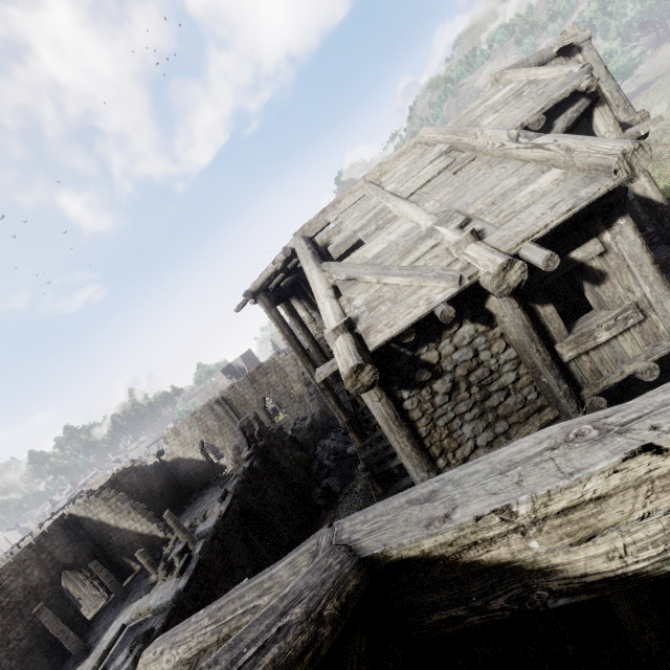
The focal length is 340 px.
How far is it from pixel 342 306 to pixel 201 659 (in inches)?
200

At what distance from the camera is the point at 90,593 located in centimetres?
2439

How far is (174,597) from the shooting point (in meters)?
8.77

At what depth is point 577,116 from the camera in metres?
7.11

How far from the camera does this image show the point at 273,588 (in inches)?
98.6

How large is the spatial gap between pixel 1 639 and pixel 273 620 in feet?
99.9

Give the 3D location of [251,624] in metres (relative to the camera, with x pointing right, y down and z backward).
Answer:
(-0.38, 1.31, -1.51)

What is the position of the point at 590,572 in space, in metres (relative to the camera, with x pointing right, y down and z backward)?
(1.29, 1.19, -1.69)

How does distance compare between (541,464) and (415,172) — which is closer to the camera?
(541,464)

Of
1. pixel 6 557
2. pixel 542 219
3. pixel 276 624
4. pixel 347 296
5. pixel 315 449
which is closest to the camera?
pixel 276 624

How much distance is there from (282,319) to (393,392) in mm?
5915

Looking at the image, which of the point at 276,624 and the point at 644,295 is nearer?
the point at 276,624

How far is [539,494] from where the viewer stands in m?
1.66

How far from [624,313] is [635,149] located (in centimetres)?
243

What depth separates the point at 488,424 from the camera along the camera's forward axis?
5789 millimetres

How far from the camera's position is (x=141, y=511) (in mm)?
25062

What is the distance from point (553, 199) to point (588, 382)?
3107mm

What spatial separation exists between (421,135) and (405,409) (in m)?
7.61

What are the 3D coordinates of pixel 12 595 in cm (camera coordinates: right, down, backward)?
(-1985, 1599, -2059)

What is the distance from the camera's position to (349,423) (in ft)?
36.8

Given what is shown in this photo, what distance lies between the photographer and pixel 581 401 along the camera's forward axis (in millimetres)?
5594

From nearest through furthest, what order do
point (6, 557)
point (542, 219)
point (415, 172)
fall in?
1. point (542, 219)
2. point (415, 172)
3. point (6, 557)

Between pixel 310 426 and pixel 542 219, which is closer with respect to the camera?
pixel 542 219
